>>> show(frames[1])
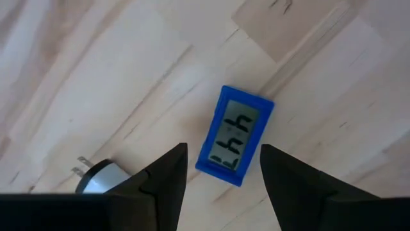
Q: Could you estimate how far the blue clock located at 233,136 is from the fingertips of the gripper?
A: The gap is 1.3 in.
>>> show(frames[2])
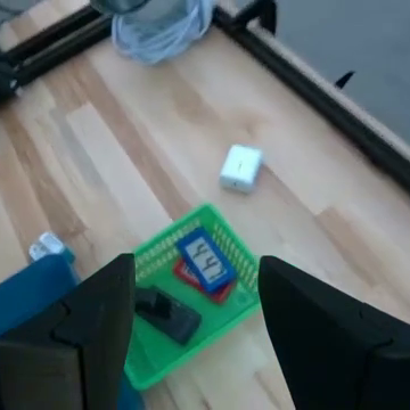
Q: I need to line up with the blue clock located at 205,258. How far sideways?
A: That's 1.2 in right.
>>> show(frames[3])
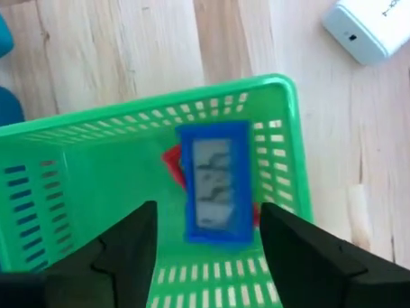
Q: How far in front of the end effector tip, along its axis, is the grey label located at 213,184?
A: 1.9 in more.
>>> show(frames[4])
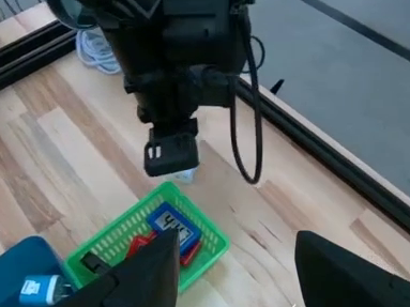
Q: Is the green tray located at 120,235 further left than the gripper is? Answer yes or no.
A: Yes
